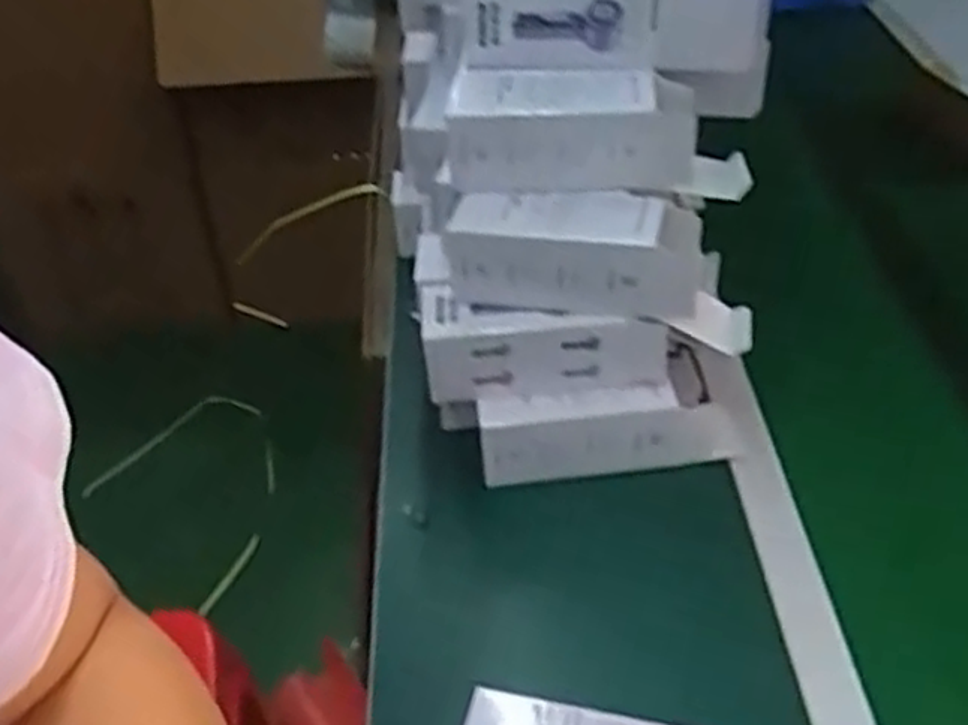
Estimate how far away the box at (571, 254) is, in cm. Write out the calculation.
Opposite edges: (443, 242), (702, 259)
Real span ≈ 21.1 cm
Apparent span = sqrt((702 - 443)^2 + (259 - 242)^2) = 260 px
Focal length ≈ 1030 px
Distance = focal length * real span / apparent span = 1030 * 21.1 / 260 = 83.6 cm
